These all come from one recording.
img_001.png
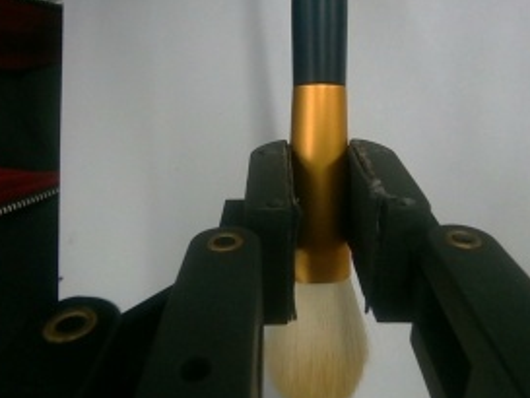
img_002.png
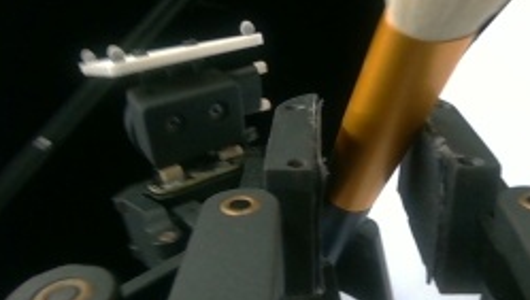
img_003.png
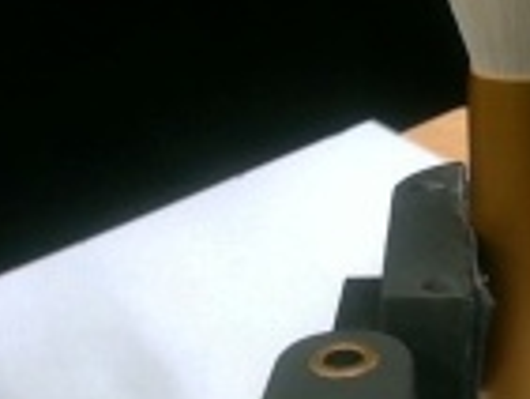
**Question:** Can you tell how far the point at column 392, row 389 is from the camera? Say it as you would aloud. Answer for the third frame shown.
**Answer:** Seven centimetres.

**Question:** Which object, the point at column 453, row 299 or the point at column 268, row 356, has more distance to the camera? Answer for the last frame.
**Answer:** The point at column 268, row 356.

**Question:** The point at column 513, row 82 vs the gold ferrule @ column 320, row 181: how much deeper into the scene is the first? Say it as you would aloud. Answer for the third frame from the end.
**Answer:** Twelve centimetres.

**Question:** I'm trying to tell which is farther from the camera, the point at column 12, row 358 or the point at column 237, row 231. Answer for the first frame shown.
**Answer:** The point at column 237, row 231.

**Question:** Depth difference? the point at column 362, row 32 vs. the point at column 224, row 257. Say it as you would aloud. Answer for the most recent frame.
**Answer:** Fifty-two centimetres.

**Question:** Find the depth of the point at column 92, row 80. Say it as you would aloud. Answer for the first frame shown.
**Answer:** Twenty-six centimetres.

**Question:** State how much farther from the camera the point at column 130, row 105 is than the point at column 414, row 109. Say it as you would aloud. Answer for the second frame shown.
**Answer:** Eleven centimetres.

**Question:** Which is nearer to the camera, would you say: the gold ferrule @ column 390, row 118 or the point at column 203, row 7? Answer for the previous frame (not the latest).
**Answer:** The gold ferrule @ column 390, row 118.

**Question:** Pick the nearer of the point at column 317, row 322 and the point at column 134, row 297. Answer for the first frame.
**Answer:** The point at column 317, row 322.

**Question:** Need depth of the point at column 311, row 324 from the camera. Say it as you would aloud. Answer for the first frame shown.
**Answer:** Nine centimetres.

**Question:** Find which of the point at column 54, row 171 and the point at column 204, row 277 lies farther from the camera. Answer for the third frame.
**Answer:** The point at column 54, row 171.

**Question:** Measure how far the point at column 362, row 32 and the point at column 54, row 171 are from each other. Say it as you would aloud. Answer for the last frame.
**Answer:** Forty-three centimetres.

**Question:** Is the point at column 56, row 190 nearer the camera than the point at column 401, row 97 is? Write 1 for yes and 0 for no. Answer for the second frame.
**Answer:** 0

